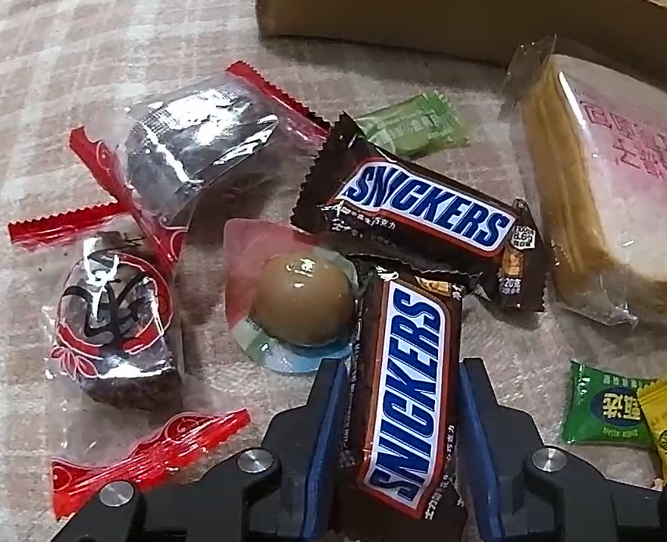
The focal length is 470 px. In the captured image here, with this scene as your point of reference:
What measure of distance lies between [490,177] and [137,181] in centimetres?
12.1

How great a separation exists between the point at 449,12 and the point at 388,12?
25 millimetres

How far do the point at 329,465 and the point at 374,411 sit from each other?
18mm

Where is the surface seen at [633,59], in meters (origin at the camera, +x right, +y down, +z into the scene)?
(0.134, -0.097, 0.165)

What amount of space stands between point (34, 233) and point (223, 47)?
11.1 cm

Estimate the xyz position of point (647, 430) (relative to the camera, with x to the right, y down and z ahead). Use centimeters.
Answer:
(9.9, 5.4, 12.0)

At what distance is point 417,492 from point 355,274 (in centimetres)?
6.6

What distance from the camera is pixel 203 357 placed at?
0.423ft

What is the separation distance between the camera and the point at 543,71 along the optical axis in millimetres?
157

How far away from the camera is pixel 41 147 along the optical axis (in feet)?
0.502

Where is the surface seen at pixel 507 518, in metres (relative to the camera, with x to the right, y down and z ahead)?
(0.028, 0.043, 0.068)

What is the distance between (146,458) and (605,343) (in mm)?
144

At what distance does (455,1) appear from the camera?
0.508 ft

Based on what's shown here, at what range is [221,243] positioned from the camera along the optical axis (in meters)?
0.144

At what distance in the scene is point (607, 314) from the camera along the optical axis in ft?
0.411

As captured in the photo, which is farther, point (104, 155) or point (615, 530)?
point (104, 155)

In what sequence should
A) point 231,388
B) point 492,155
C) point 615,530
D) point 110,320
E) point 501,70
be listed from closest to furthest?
1. point 615,530
2. point 110,320
3. point 231,388
4. point 492,155
5. point 501,70

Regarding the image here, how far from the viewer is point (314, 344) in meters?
0.129

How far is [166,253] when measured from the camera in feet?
0.376

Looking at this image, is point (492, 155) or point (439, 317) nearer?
point (439, 317)

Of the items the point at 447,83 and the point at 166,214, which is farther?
the point at 447,83

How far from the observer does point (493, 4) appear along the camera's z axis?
6.03 inches

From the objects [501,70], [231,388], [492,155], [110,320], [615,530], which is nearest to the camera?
[615,530]
